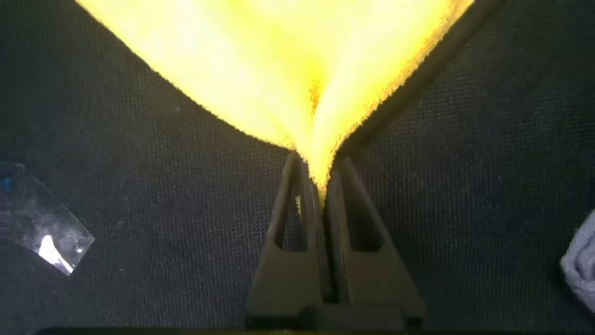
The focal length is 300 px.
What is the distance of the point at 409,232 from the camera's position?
12.9cm

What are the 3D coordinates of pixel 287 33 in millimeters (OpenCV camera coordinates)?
(-3, -55, 121)

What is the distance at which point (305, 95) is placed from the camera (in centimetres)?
11.9

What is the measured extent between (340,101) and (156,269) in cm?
10.7

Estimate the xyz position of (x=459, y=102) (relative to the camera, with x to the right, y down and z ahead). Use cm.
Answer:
(6.8, -2.8, 12.4)

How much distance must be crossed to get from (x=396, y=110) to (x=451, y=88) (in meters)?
0.024

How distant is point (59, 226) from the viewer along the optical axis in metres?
0.133

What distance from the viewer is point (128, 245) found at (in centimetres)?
13.3

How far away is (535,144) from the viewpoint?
4.91 inches

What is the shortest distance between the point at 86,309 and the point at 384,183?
0.145m

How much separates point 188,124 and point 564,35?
6.24 inches

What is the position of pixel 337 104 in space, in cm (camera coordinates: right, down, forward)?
(1.6, -2.6, 11.7)

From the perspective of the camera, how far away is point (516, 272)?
0.422 feet

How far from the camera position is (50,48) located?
0.126m

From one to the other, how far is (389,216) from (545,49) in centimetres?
9.3

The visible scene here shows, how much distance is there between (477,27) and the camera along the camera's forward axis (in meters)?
0.122

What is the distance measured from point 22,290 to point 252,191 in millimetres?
116

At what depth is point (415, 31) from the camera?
0.375 feet
